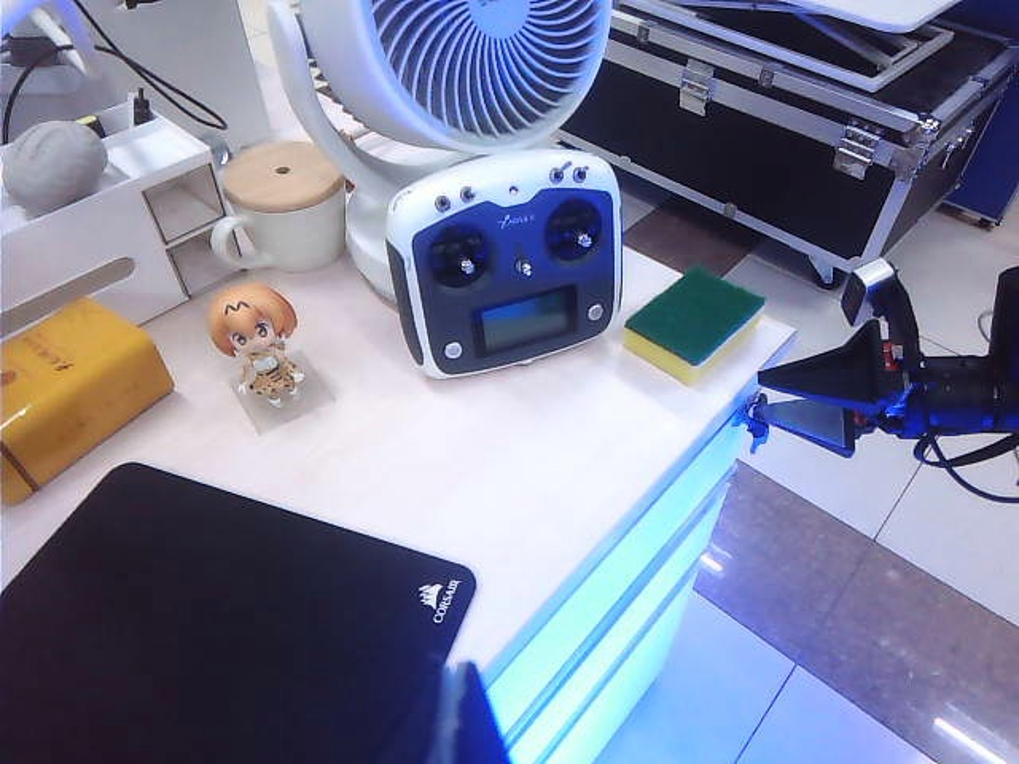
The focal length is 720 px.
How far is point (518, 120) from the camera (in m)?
0.514
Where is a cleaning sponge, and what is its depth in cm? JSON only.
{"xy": [680, 333], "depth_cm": 57.1}
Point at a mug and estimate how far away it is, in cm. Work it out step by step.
Location: (298, 239)
Edge pixels: (212, 246), (344, 224)
Size in the image = sqrt((344 - 212)**2 + (246 - 224)**2) = 134 px
Actual size ~ 11.2 cm
Depth = focal length * actual size / size in the image = 720 * 11.2 / 134 = 60.2 cm
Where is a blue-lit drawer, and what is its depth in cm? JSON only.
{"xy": [526, 677], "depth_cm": 50.2}
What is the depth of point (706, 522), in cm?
77.2
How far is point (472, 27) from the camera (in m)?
0.467
